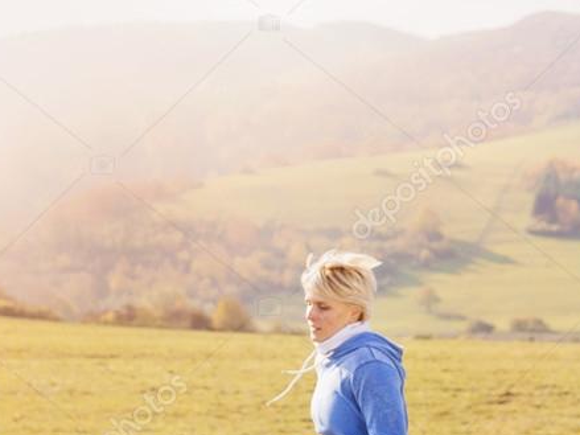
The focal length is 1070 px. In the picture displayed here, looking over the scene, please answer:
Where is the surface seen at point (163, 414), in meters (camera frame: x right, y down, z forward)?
(-2.16, 3.38, 18.53)

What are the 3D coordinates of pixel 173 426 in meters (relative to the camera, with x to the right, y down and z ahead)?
(-1.83, 3.30, 17.07)

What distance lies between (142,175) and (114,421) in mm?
44490

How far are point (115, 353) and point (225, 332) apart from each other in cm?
492

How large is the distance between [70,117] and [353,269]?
76843mm

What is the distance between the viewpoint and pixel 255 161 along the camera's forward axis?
65.0 m

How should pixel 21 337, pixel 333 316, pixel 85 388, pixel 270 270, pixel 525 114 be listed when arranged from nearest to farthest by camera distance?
pixel 333 316
pixel 85 388
pixel 21 337
pixel 270 270
pixel 525 114

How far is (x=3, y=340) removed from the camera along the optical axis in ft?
90.3

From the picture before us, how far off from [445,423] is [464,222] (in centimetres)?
3994

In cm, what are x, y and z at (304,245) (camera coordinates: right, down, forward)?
(77, 143, 5522)

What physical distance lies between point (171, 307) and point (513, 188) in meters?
24.0

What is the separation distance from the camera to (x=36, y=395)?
20.8m

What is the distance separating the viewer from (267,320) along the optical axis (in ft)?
133

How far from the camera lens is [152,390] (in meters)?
21.8

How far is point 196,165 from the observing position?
219 feet

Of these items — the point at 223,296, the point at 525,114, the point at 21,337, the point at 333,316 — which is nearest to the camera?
the point at 333,316

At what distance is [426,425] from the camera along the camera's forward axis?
54.3 feet

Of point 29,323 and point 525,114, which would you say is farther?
point 525,114

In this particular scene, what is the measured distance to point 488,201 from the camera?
6103cm

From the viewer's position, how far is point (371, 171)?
6029 cm

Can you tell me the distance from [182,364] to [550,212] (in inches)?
1465

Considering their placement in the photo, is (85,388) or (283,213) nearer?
(85,388)

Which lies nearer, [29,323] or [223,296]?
[29,323]
